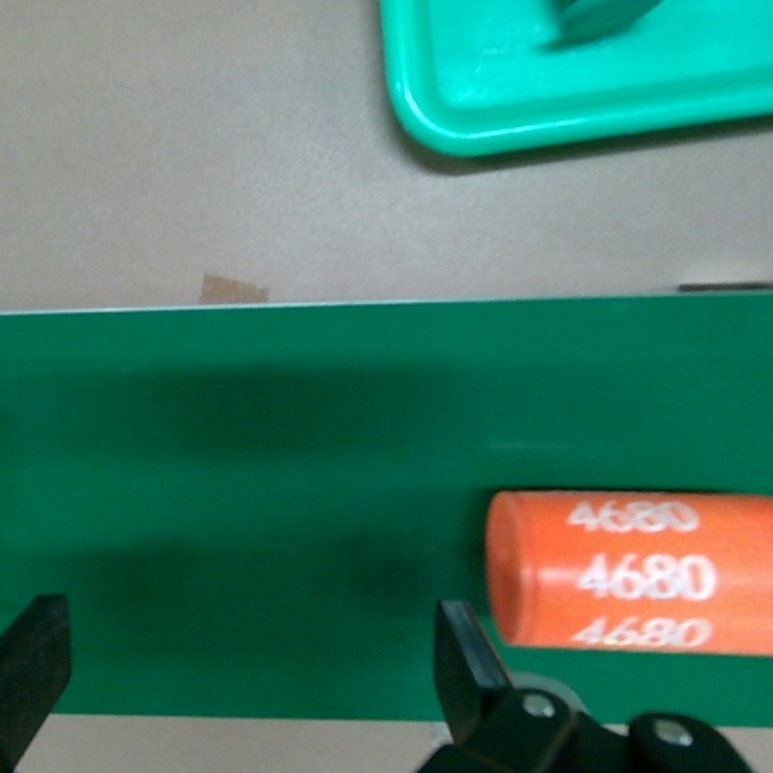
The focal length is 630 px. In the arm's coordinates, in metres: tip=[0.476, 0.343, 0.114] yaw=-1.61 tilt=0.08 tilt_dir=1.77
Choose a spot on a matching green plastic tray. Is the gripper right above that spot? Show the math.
Matching green plastic tray: at (485, 79)
Where the gripper would land: (277, 543)
Gap right in the image: about 0.079 m
Gap up in the image: about 0.170 m
Image right, in the arm's axes = (cos(yaw), sin(yaw)) = (cos(-1.61), sin(-1.61)) = (-0.039, -0.999)
Image up, in the arm's axes = (-sin(yaw), cos(yaw)) = (0.999, -0.039)
Move = gap right * image right + gap up * image up = 0.079 * (-0.039, -0.999) + 0.170 * (0.999, -0.039) = (0.167, -0.086) m
Target = tip + move = (0.476, 0.343) + (0.167, -0.086) = (0.643, 0.257) m
Length of the move = sqrt(0.167^2 + (-0.086)^2) = 0.188 m
Lined up (within 0.02 m)? 0.188 >= 0.02, so no
